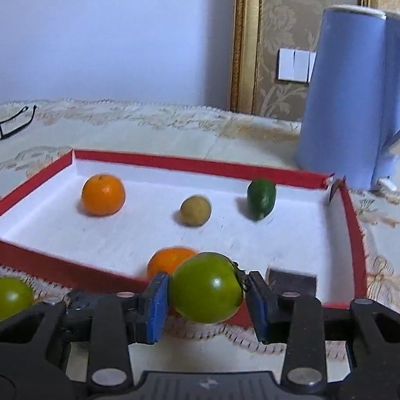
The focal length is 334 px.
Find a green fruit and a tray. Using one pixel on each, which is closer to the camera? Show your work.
Green fruit: pixel (206, 294), depth ≈ 12.6 cm
Tray: pixel (356, 232), depth ≈ 26.2 cm
Compare the depths: 12.6 < 26.2
Answer: green fruit
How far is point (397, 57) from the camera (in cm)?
32.7
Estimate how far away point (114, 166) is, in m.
0.393
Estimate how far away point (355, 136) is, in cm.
37.9
